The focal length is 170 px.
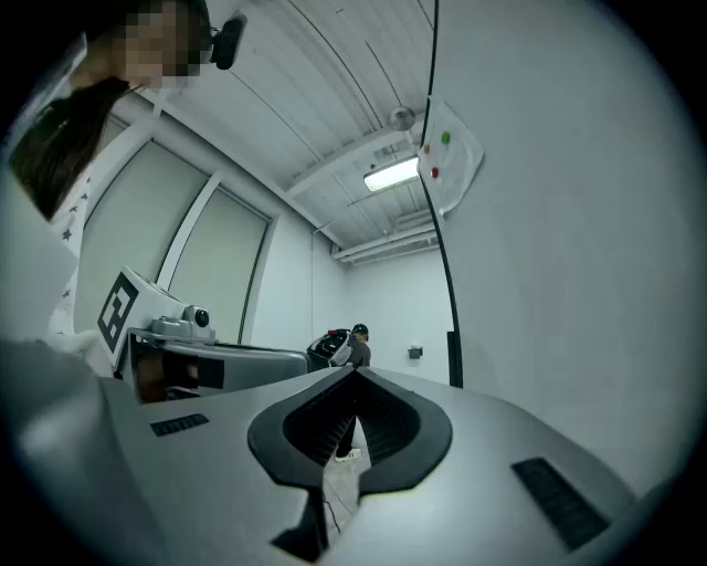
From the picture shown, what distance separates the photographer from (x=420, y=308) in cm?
223.2

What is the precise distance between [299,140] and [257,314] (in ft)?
5.888

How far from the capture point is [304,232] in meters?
2.250

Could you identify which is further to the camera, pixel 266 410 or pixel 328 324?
pixel 328 324

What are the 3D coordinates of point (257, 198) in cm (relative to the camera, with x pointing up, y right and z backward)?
(96.9, -112.5, -167.2)

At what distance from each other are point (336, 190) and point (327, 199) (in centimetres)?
18.8

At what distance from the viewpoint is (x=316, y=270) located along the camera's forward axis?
234.4cm

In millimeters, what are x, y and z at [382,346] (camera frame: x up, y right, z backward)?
(-945, 410, -2313)

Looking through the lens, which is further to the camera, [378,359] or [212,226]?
[378,359]

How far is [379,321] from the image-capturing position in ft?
8.100

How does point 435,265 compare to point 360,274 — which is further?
point 360,274

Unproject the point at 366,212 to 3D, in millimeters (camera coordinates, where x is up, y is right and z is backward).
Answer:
(975, 166, -2266)

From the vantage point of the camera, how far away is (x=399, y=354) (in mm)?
2163

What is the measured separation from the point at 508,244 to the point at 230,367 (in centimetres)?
30.9

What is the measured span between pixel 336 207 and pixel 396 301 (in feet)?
5.264

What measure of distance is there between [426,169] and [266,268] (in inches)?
66.93

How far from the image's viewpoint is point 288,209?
6.715 feet

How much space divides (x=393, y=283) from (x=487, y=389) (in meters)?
2.400

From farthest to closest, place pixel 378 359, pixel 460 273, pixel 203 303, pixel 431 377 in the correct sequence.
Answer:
pixel 378 359 → pixel 431 377 → pixel 203 303 → pixel 460 273

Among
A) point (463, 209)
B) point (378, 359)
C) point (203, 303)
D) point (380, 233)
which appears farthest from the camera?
point (380, 233)

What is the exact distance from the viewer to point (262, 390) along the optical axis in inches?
2.57

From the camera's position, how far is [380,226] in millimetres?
2500

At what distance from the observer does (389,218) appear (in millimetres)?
2344
